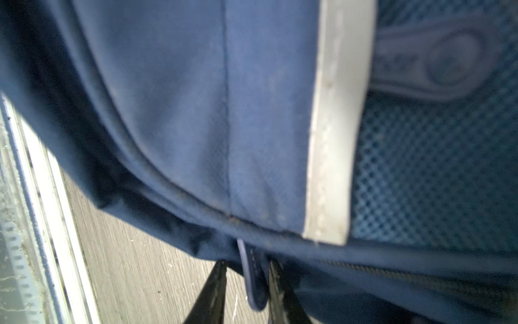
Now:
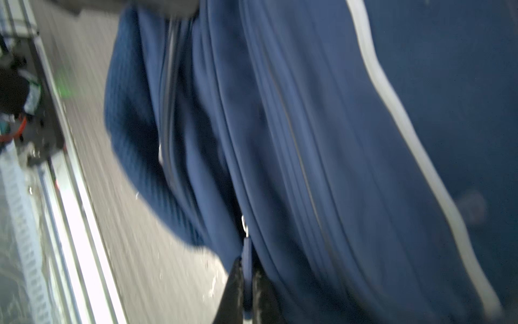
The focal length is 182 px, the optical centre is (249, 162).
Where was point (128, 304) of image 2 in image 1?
[75, 204]
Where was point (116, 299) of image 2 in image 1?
[63, 194]
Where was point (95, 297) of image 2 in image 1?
[45, 187]
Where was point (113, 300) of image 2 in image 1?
[61, 195]
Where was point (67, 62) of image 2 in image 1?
out of view
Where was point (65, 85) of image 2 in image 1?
out of view
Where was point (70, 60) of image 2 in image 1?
out of view
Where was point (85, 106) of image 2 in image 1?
out of view
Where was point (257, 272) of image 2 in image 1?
on the gripper
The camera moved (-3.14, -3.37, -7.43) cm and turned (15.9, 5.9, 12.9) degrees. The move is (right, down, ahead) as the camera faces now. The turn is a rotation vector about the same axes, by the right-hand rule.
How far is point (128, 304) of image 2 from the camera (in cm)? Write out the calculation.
Same point in image 1: (75, 204)
Lens distortion: small, but non-square pixels can throw off triangulation
Depth ≈ 21.9 cm
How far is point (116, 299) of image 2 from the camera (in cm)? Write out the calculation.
Same point in image 1: (63, 194)
Lens distortion: small, but non-square pixels can throw off triangulation
Depth ≈ 22.3 cm
